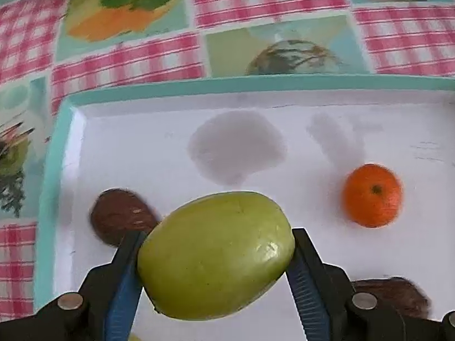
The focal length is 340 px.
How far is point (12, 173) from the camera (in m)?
0.23
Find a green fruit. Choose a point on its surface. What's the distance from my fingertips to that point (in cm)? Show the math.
Where the fingertips would meet: at (215, 243), depth: about 12.9 cm
Green fruit: at (219, 250), depth: about 9.6 cm
Ahead = object depth - fingertip depth = 9.6 - 12.9 = -3.3 cm
Right of the fingertips: about 0.1 cm
Down from the fingertips: about -0.8 cm
Straight-line distance = sqrt(ahead^2 + right^2 + down^2) = sqrt((-3.3)^2 + 0.1^2 + (-0.8)^2) = 3.4 cm
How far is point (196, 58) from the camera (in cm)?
24.2
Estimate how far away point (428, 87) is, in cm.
19.7
